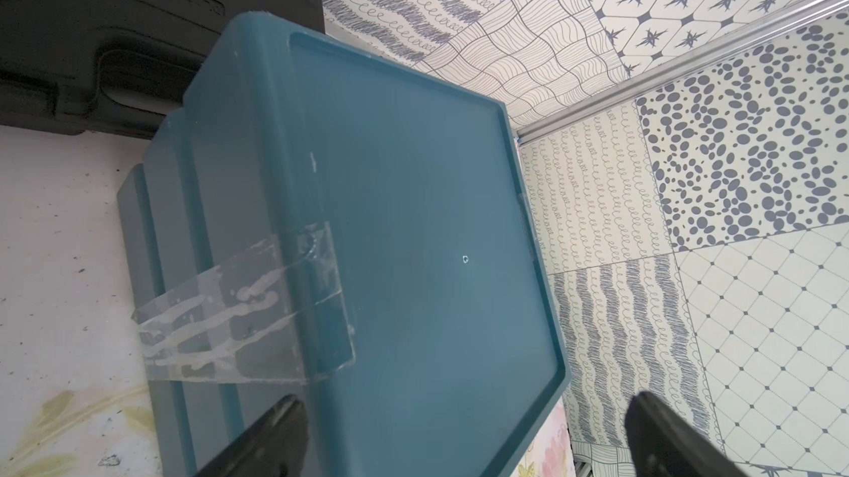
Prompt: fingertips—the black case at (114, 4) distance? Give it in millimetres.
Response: Approximately 311 millimeters.

